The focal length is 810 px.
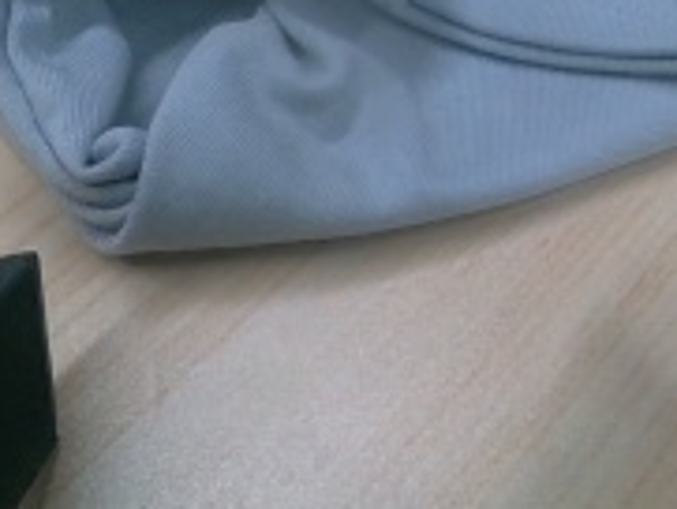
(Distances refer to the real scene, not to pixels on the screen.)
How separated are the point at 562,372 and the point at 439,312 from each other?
1.8cm

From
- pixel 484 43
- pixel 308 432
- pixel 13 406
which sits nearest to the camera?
pixel 13 406

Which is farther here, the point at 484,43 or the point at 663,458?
the point at 484,43

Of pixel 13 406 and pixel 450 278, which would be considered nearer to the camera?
pixel 13 406

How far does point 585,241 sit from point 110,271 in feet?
0.222

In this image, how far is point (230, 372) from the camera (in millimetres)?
104

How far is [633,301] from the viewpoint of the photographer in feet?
0.371

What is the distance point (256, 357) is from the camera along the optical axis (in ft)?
0.345

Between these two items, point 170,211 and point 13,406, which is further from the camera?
point 170,211

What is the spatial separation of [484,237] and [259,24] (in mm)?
44

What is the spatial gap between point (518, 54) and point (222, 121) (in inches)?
1.93

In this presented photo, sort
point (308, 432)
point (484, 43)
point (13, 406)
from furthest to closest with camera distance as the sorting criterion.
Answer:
1. point (484, 43)
2. point (308, 432)
3. point (13, 406)

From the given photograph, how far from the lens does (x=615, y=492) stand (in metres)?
0.097

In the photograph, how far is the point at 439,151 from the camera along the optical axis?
117 mm

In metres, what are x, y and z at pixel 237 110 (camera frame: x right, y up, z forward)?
(-0.013, 0.019, 0.105)

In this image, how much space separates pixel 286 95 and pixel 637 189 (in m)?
0.056

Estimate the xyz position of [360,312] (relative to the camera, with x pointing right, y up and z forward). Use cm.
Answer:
(0.3, -0.8, 11.0)

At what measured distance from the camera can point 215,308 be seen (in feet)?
0.358

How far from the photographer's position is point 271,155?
10.7 centimetres

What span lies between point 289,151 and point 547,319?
0.041 meters

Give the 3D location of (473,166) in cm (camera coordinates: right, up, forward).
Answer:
(1.9, 1.3, 11.7)

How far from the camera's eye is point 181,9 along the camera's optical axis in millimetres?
113

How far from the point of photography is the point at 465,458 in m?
0.099
